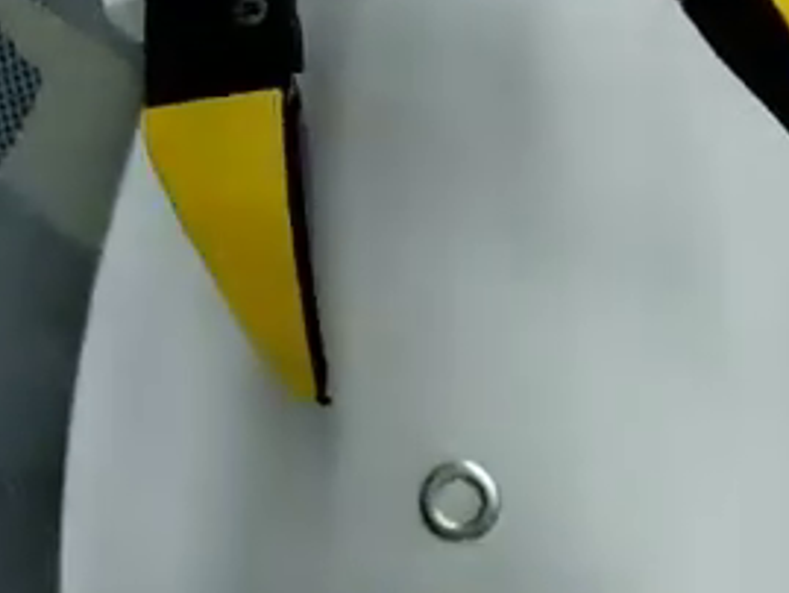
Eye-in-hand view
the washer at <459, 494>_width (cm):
1.9
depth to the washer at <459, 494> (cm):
14.6
